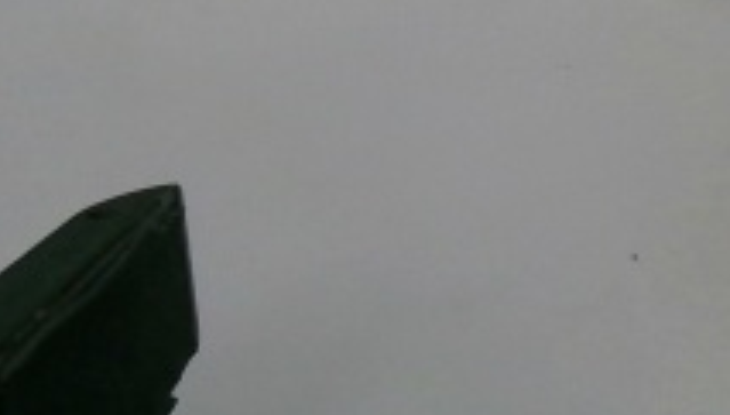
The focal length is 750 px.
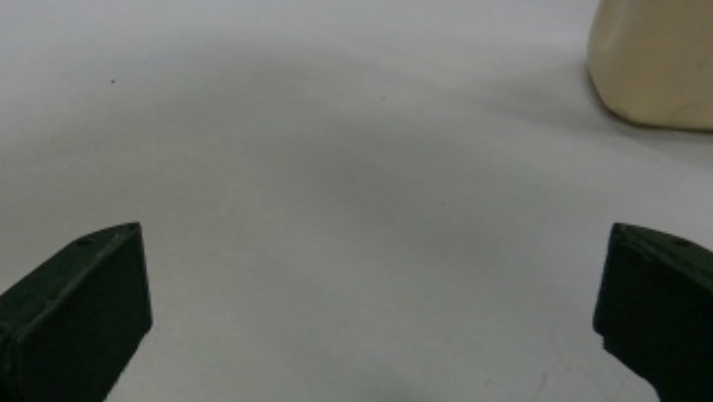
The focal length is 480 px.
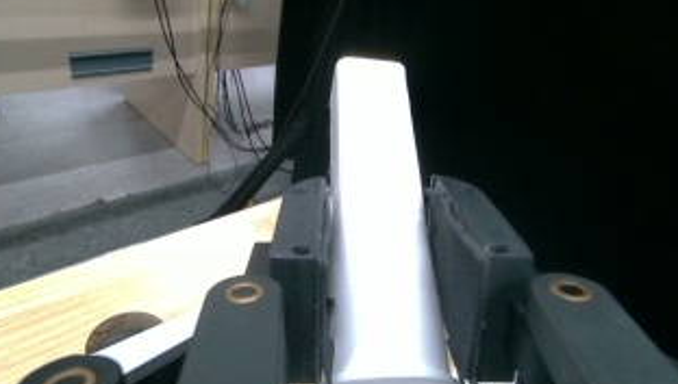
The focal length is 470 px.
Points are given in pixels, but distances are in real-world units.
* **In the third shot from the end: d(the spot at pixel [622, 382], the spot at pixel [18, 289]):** 0.181 metres.
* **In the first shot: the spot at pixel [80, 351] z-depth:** 0.072 metres.
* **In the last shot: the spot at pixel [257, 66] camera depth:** 1.542 metres.
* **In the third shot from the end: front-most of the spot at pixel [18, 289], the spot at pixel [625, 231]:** The spot at pixel [18, 289].
